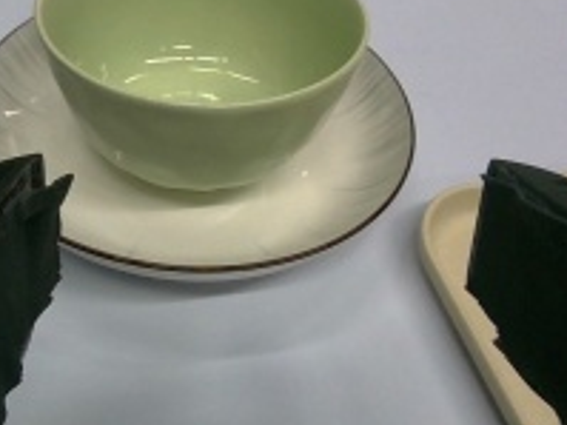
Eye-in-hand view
which one is more distant the white saucer at x=32, y=106 or pixel x=471, y=52
Answer: pixel x=471, y=52
How far away does the green bowl at x=200, y=49 sit from the point where this was shot? Answer in m. Just the number.
Answer: 0.278
Has pixel x=92, y=209 got more than 0.1 metres of space between it and the camera? Yes or no?
Answer: Yes
